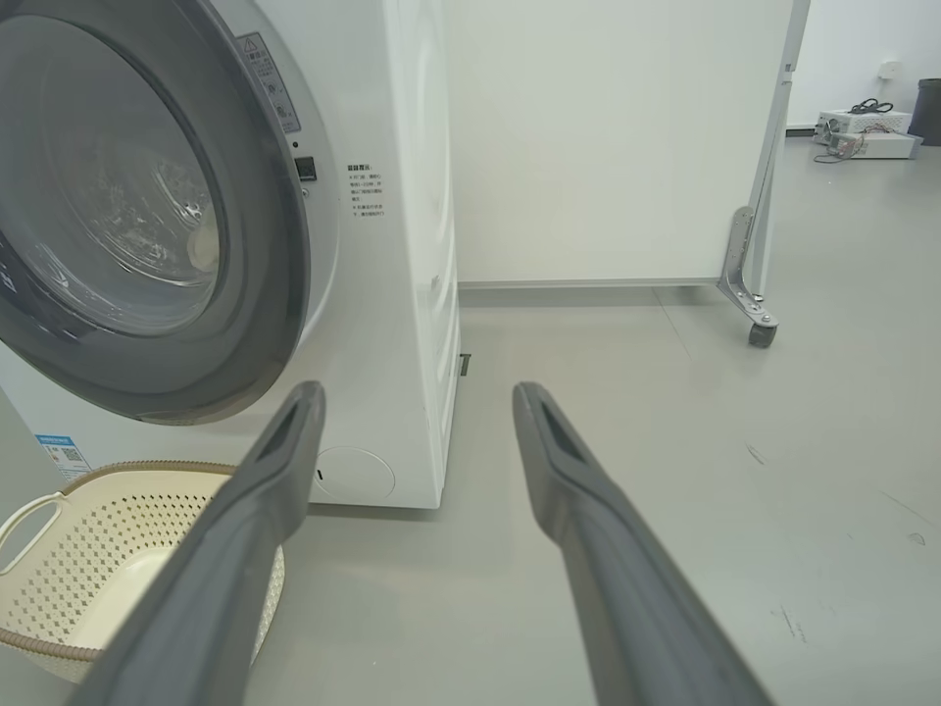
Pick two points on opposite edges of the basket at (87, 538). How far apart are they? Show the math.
True size ≈ 23.3 cm
Opposite edges: (9, 647), (143, 462)
Size in pixels = √((143 - 9)² + (647 - 462)²) = 228 px
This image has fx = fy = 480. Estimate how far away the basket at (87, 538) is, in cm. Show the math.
Distance = focal length × true size / size in pixels = 480 × 23.3 / 228 = 49.1 cm
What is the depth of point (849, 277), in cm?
111.3
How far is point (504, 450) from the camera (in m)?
0.767
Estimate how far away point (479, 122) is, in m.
0.935
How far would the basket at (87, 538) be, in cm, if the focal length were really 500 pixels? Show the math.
Distance = focal length × true size / size in pixels = 500 × 23.3 / 228 = 51.1 cm
